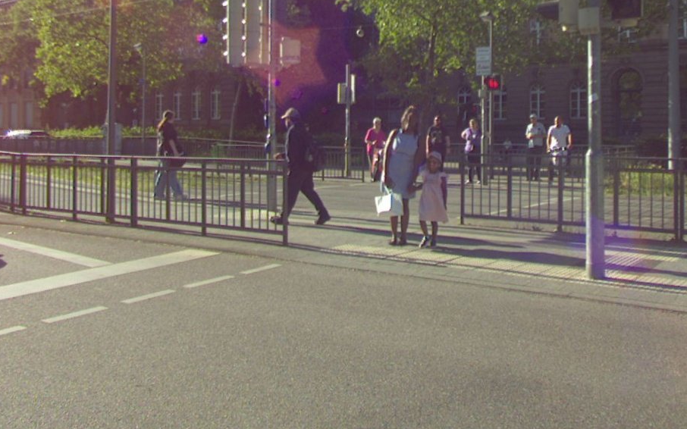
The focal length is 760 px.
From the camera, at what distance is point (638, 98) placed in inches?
2155

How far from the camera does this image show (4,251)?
9.38 metres

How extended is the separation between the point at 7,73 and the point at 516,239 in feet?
250

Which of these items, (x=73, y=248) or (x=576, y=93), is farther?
(x=576, y=93)

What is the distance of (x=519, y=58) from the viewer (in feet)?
109

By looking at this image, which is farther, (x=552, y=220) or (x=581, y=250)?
(x=552, y=220)

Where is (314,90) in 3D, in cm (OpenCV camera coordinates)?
(-195, -817, 5080)

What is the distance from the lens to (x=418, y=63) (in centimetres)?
3729

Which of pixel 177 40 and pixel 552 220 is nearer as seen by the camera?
pixel 552 220

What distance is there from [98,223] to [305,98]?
4028 cm

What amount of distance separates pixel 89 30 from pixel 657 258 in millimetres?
42180

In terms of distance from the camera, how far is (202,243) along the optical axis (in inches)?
378

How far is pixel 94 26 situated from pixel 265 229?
41206 millimetres

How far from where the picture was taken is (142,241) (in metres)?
9.88

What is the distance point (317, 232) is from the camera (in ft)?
34.3

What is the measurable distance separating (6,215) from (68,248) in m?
3.57

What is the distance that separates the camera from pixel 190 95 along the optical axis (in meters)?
58.6

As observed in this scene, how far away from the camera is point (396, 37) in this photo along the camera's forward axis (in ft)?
106

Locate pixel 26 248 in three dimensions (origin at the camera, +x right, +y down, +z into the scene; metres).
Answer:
(-4.02, 0.41, 9.74)

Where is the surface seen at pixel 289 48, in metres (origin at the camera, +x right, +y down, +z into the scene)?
(-0.87, -2.58, 11.88)

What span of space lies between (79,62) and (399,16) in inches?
978

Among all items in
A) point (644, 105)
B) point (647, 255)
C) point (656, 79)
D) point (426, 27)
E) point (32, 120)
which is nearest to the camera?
point (647, 255)

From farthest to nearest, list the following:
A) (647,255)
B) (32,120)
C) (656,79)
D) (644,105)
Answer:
(32,120)
(644,105)
(656,79)
(647,255)
